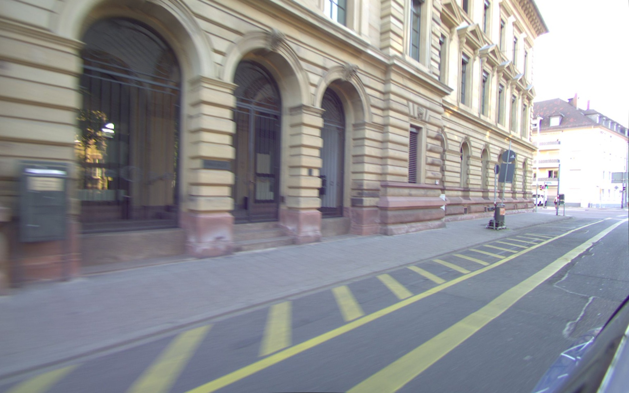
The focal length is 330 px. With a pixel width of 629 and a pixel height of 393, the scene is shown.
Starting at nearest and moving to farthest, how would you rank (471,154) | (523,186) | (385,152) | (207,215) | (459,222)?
1. (207,215)
2. (385,152)
3. (459,222)
4. (471,154)
5. (523,186)

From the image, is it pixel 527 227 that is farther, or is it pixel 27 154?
pixel 527 227

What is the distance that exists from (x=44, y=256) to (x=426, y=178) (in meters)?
12.0

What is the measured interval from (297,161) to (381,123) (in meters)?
4.03

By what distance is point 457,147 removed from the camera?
56.7 ft

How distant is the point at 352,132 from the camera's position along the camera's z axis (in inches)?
427

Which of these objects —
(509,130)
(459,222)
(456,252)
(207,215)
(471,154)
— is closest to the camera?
(207,215)

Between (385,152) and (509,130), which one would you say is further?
(509,130)

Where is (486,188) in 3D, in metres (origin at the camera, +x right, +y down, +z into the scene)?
(11.57, -0.28, 21.37)

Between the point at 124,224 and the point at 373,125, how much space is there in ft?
25.2

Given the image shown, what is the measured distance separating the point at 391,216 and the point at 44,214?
9023 millimetres

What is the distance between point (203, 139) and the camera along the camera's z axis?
666 cm

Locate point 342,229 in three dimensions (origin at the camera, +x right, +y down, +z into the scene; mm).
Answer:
(1024, 1132, 10425)

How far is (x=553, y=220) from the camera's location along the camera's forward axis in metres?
20.8

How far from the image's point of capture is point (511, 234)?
1309cm

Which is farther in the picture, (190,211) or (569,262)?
(569,262)

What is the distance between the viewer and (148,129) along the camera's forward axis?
9188 millimetres

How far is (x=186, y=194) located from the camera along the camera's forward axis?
697cm

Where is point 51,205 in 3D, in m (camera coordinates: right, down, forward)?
(-3.67, 0.17, 4.61)

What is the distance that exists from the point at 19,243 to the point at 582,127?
61419 millimetres

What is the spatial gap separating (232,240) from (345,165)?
5.28m

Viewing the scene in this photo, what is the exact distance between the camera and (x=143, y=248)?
20.6 ft

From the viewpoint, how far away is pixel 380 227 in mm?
11037
